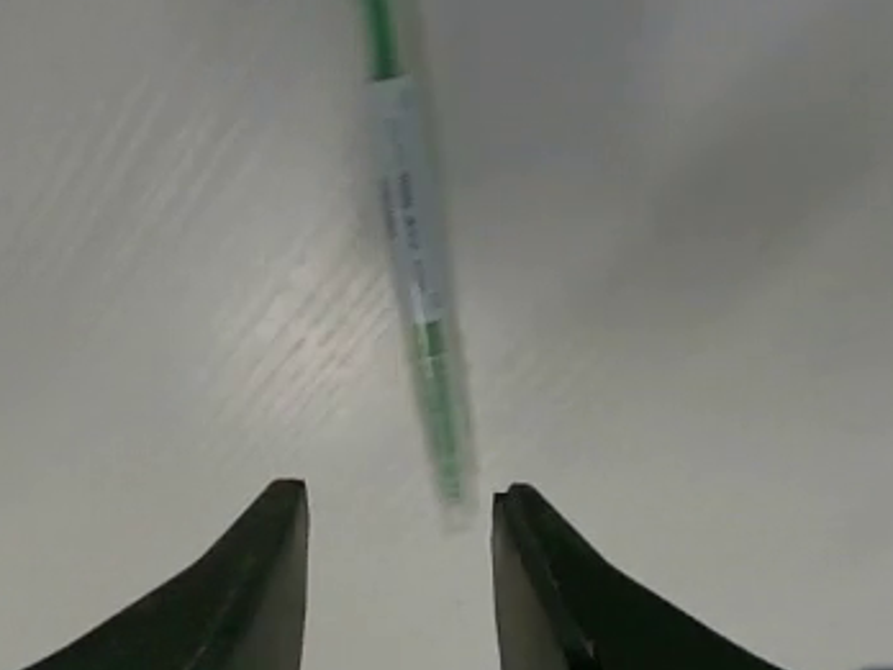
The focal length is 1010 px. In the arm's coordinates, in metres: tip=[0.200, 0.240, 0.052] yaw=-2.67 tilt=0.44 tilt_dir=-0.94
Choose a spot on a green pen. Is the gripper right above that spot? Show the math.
Green pen: at (411, 206)
Where the gripper would land: (424, 337)
Offset right in the picture ≈ -0.002 m
Offset up in the picture ≈ 0.028 m
Picture right, in the arm's axes = (cos(yaw), sin(yaw)) = (cos(-2.67), sin(-2.67)) = (-0.891, -0.454)
Picture up, in the arm's axes = (-sin(yaw), cos(yaw)) = (0.454, -0.891)
Move = offset right * picture right + offset up * picture up = -0.002 * (-0.891, -0.454) + 0.028 * (0.454, -0.891) = (0.014, -0.024) m
New position = tip + move = (0.200, 0.240) + (0.014, -0.024) = (0.214, 0.216) m
Distance to move = sqrt(0.014^2 + (-0.024)^2) = 0.028 m
Lined up (within 0.02 m)? 0.028 >= 0.02, so no
